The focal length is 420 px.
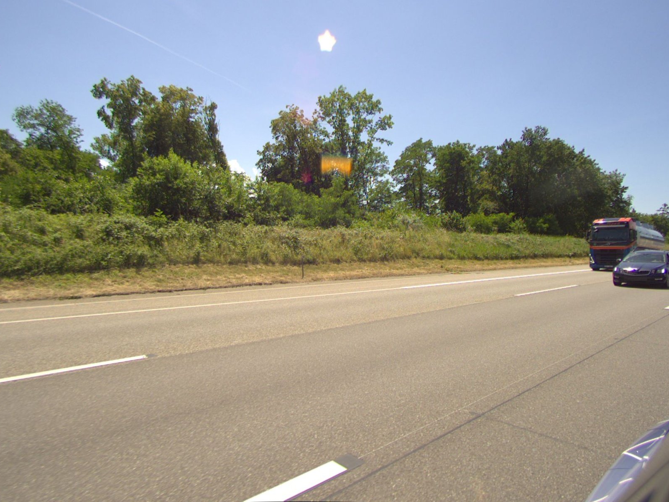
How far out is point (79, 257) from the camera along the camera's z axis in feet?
44.7

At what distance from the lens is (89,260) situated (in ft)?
44.1

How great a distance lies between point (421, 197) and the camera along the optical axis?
77713 millimetres

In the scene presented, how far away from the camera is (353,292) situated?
13545 millimetres

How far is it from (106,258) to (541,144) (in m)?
68.4

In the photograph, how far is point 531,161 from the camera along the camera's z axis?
67487 millimetres

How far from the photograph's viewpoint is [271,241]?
20.3 metres

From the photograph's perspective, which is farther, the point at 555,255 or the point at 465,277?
the point at 555,255

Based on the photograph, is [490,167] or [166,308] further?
[490,167]

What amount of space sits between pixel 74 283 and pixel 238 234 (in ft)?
26.9

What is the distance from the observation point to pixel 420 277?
2099 centimetres

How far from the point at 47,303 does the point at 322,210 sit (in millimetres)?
22544

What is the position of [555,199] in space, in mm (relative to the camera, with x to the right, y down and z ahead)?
(35806, -8072, 70399)

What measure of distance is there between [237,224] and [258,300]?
376 inches

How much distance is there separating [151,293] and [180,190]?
27.5ft

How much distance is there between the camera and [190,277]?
14.9 meters

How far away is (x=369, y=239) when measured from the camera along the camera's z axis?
24978 mm

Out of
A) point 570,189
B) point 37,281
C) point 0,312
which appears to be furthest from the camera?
point 570,189

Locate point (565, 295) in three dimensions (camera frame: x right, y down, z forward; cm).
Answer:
(697, 131, 1314)

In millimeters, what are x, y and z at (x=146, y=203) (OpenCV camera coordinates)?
(-9232, -2253, 19761)

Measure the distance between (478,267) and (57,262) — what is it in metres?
23.9

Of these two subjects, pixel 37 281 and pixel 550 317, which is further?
pixel 37 281

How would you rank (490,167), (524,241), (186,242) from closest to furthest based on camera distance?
(186,242)
(524,241)
(490,167)
